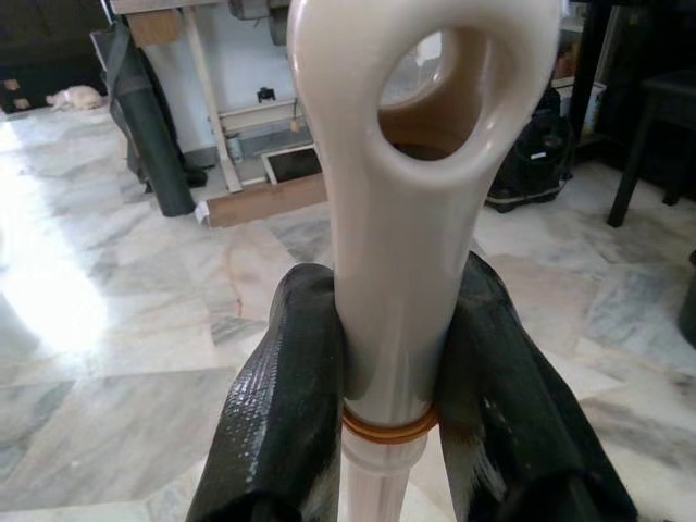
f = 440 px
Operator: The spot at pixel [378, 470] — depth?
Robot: Approximately 0.11 m.
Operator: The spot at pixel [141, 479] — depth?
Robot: Approximately 0.88 m.
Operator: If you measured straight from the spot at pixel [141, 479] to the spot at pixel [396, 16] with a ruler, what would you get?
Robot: Approximately 1.02 m.
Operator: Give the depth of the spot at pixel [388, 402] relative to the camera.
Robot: Approximately 0.09 m.
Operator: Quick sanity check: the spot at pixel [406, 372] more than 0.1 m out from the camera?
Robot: Nope.
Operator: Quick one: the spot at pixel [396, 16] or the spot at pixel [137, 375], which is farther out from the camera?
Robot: The spot at pixel [137, 375].
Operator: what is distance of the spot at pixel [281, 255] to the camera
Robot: Approximately 1.44 m.
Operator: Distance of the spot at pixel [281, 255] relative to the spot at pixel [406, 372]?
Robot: Approximately 1.38 m.
